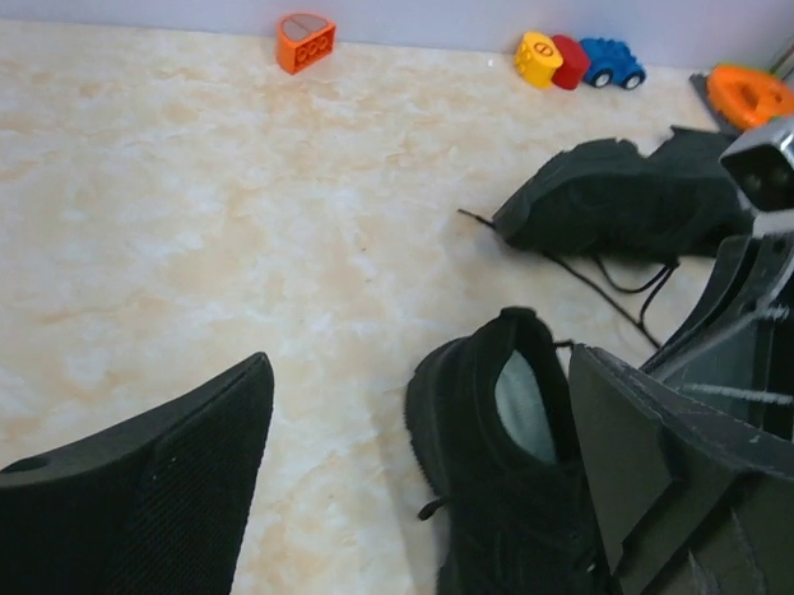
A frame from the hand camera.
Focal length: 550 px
Which way, and how far, should the hand shift sideways to be centered on the shoe at column 608, row 203?
Right by 5.4 in.
From where this photo was taken, how far away is the shoe at column 608, row 203?
16.6 in.
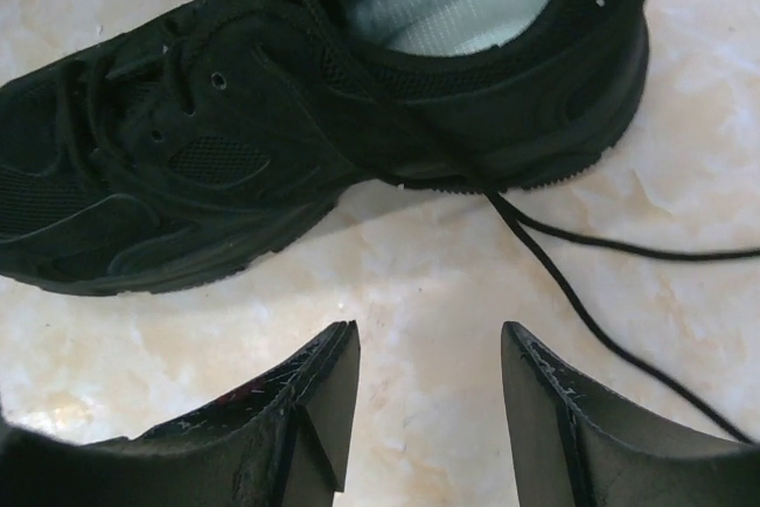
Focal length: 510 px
Which way, and how far, should the hand shift sideways to be centered on the shoe?
Left by 3.4 in.
From where this photo was taken, how far away is the shoe?
6.2 in.
